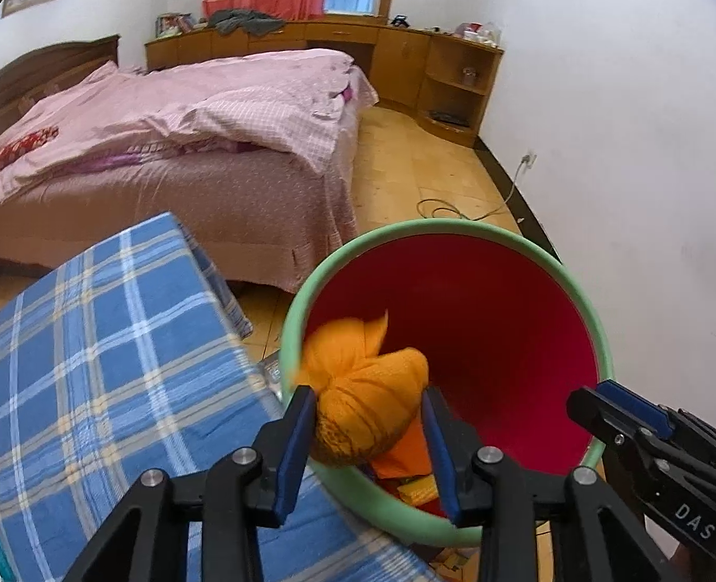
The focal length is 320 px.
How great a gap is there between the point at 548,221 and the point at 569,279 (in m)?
1.176

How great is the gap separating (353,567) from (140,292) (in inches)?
9.78

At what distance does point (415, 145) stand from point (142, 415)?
2144 mm

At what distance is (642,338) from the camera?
64.5cm

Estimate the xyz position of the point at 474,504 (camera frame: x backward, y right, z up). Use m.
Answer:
(-0.059, 0.026, -0.049)

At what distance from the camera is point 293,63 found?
47.73 inches

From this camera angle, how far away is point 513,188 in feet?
4.889

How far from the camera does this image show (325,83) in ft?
3.233

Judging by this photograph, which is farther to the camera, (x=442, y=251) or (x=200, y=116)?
(x=200, y=116)

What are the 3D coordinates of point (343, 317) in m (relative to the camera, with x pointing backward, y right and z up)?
(-0.254, -0.011, -0.021)

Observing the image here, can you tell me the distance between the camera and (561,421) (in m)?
0.213

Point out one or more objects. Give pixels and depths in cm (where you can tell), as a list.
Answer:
- pink bed (167, 138): 59.5 cm
- plaid-covered table (89, 343)

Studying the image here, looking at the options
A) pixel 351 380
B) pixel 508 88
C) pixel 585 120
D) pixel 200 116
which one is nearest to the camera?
pixel 351 380

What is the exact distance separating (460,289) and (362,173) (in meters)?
1.425

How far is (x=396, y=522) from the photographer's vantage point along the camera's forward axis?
0.118m

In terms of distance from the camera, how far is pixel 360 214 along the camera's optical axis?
51.94 inches

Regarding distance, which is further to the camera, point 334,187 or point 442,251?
point 334,187

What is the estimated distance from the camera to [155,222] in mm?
290
